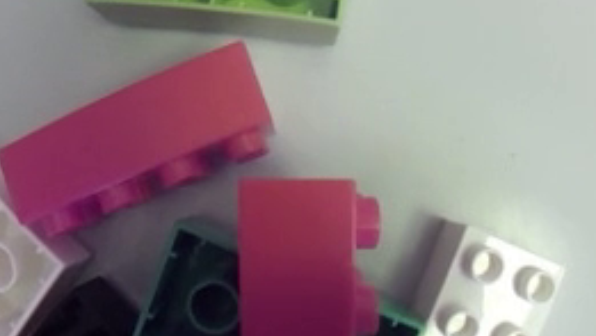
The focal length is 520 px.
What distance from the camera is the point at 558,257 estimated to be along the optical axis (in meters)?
0.137

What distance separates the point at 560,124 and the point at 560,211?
0.025 m

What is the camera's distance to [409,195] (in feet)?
0.451

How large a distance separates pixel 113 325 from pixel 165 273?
0.020 m

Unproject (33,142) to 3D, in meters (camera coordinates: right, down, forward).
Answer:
(-0.059, -0.007, 0.107)

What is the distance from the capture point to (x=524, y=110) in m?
0.138

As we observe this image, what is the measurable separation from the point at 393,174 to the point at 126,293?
8.0 centimetres

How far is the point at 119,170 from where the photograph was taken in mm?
106

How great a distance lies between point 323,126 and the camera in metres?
0.138

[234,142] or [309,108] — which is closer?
[234,142]

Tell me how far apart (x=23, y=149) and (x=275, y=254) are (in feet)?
0.204

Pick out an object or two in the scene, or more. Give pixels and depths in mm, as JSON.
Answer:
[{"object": "dark green brick", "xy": [206, 300], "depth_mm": 118}, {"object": "red brick", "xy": [298, 325], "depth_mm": 100}, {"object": "small white brick", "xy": [487, 307], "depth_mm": 119}]

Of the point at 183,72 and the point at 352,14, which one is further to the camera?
the point at 352,14

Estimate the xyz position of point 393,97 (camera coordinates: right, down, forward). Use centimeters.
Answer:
(2.6, -1.9, 13.8)

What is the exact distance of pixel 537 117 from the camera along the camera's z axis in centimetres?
13.8

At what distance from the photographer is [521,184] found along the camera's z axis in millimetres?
138

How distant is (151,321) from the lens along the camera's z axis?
11.8cm
